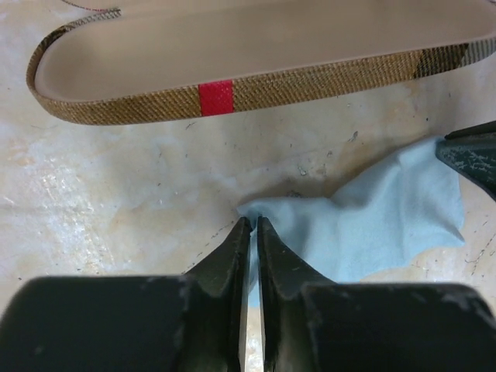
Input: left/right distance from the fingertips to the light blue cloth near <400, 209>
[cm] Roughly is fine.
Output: Should be 8 centimetres to the right.
